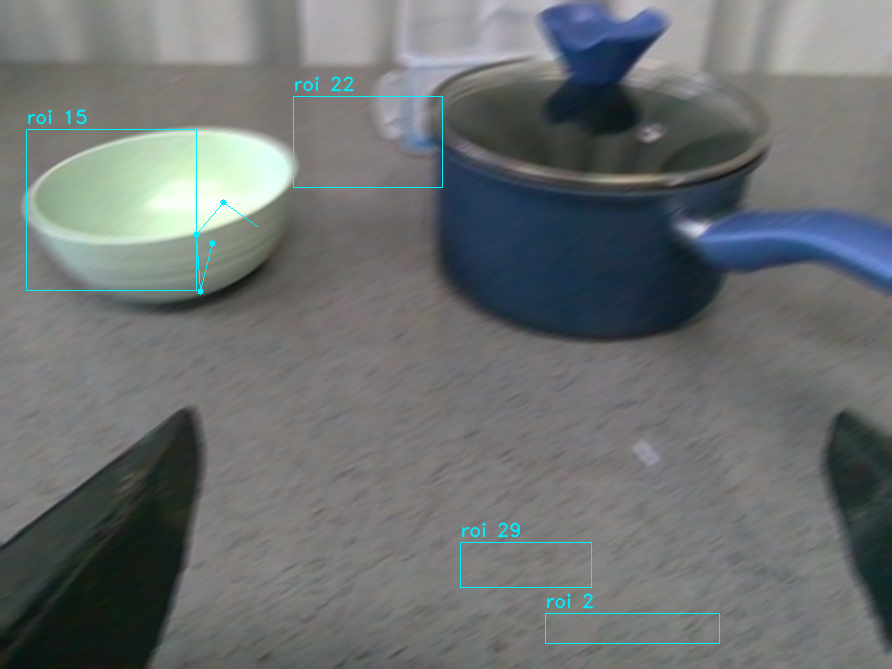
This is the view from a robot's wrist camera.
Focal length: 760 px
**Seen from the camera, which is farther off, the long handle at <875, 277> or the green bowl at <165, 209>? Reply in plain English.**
From the camera's viewpoint, the farther of the long handle at <875, 277> and the green bowl at <165, 209> is the green bowl.

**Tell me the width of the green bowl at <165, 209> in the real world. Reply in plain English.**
To fit around the green bowl at <165, 209>, the fingers should spread 4.6 inches.

